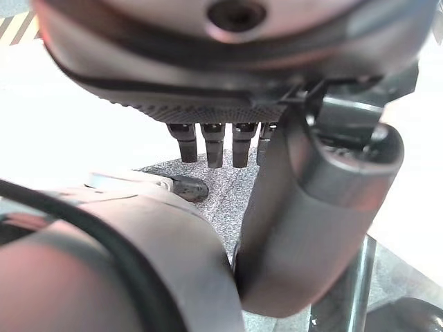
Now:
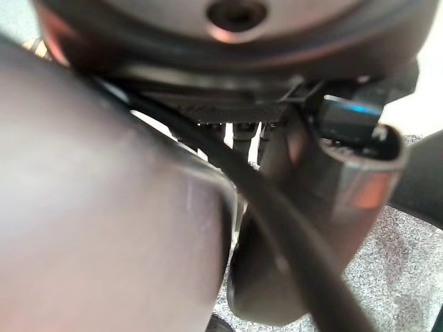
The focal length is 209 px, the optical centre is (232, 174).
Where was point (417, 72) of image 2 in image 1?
on the gripper
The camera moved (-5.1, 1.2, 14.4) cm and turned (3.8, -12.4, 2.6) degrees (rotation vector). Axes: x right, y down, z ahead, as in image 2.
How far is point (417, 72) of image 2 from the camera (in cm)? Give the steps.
In image 1: it moves with the camera, so can't triangulate
Estimated depth ~ 5.8 cm
